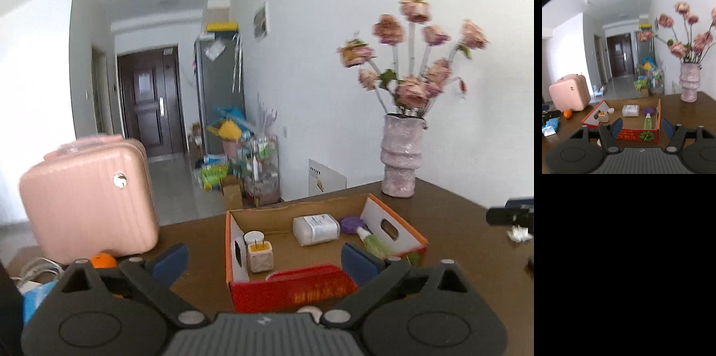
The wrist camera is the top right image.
**How far away from the viewer does the orange at (x=567, y=113) sit, in millimeters? No need to be exact. Just the number.**
504

**Let me know the depth of the plug at (x=603, y=117). [millimeters] No need to be exact. Just the number.**
449

**Let me know the depth of the cardboard box at (x=659, y=115). [millimeters] No need to be exact. Just the number.**
382

**how long the white squarish bottle at (x=630, y=110) in real life
[millimeters] No need to be exact. Just the number.**
89

**The green tube at (x=647, y=122) is how far from the orange at (x=567, y=113), in millimeters? No need to be exact. Just the number.**
519

